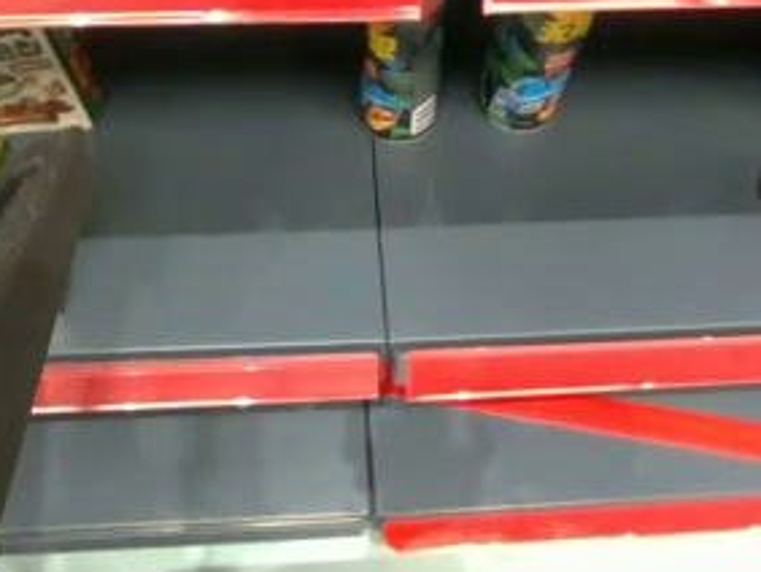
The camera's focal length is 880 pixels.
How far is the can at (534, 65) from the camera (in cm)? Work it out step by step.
Physical size ~ 6.1 cm
Opposite edges: (491, 48), (569, 80)
Size in pixels = sqrt((569 - 491)**2 + (80 - 48)**2) = 84 px
Distance = focal length * physical size / size in pixels = 880 * 6.1 / 84 = 63.9 cm
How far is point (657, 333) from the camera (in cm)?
60.4
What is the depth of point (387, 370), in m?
0.616
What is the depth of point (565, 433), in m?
0.927
